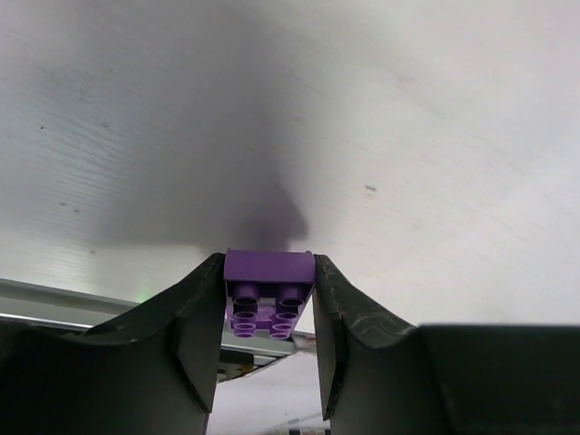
- For this image, determine the depth of point (210,118). Use a full sentence.
- Point (210,118) appears at a camera distance of 10.7 cm.
- Point (165,427) or point (413,235), which one's closer? Use a full sentence.
- Of point (413,235) and point (165,427), the shallower in depth is point (165,427).
- Camera distance of point (503,312)? Use a full sentence.
- The z-distance from the camera to point (503,312) is 27.2 cm.
- Camera-to-point (516,204) range? Use a full sentence.
- The distance from the camera to point (516,204) comes out to 15.7 cm.
- I'm wondering how far point (272,66) is from point (210,118). Use a full sentence.
- Measured in 3D, the distance from point (210,118) to point (272,66) is 2.4 cm.
- What distance separates point (179,175) from the camera? Use a full sentence.
- The range from the camera to point (179,175) is 12.5 cm.
- Report the point-to-point distance between point (503,312) and point (413,235). Use a full sentence.
- The segment joining point (503,312) and point (413,235) has a length of 15.6 cm.
